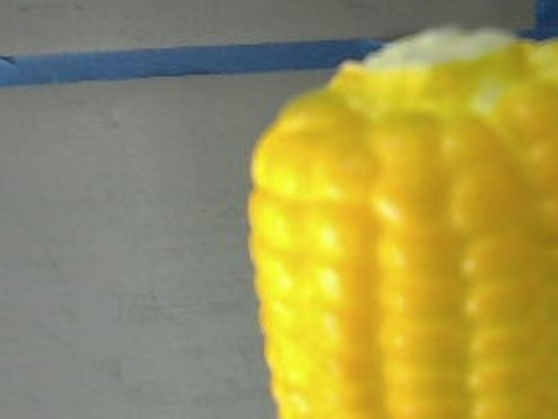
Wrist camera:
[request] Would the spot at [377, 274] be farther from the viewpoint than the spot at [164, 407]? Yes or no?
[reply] No
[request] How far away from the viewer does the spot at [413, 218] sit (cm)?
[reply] 9.1
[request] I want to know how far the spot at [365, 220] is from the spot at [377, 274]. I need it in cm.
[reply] 0.6
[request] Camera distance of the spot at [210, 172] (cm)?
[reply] 34.7
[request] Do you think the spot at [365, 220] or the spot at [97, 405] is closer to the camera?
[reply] spot at [365, 220]
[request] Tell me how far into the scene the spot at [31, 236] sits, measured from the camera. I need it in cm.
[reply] 35.7
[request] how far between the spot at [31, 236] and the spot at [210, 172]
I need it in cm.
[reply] 7.0
